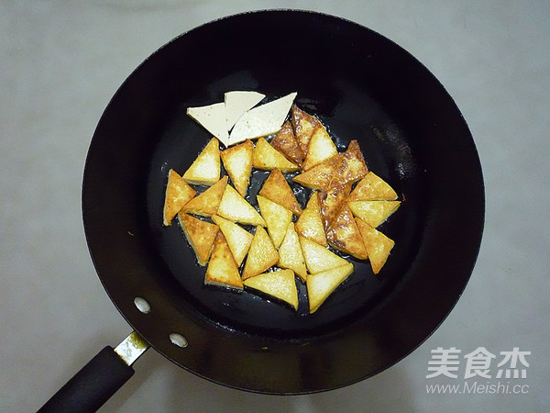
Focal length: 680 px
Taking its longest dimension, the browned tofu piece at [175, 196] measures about 1.6 inches.
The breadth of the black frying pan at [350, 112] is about 11.6 inches.
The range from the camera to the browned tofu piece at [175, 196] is 20.8 inches.
